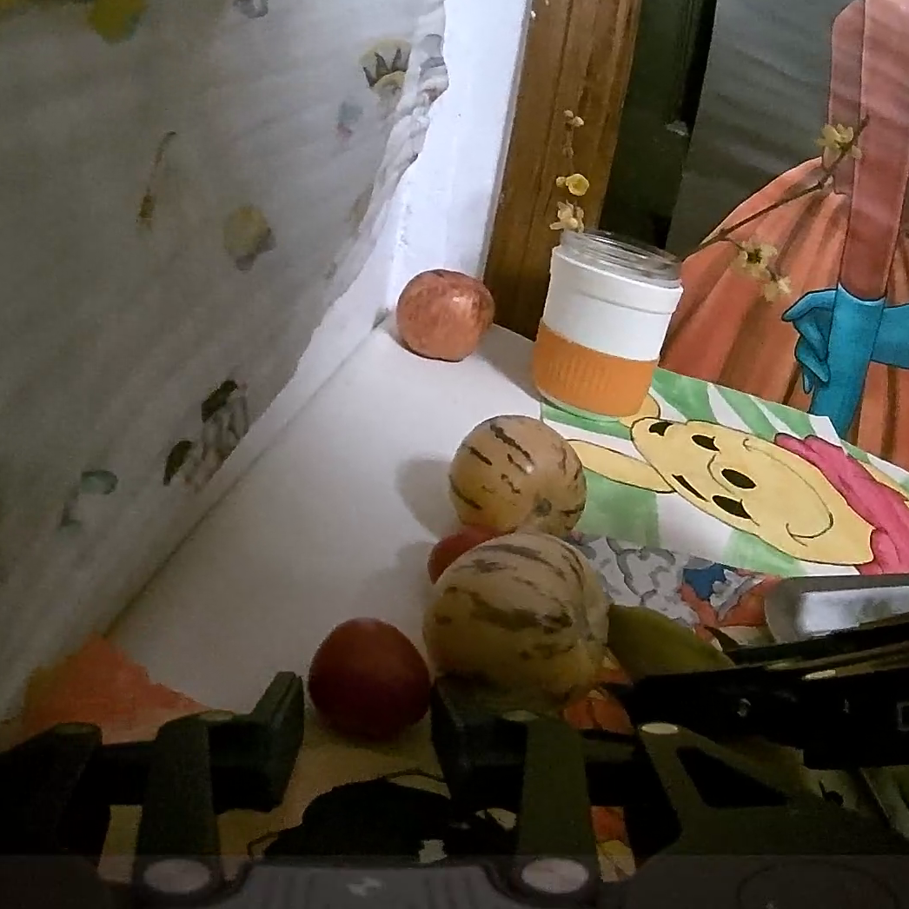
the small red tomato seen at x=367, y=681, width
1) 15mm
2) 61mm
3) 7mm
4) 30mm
4
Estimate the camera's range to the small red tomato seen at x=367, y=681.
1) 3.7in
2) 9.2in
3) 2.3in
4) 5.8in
4
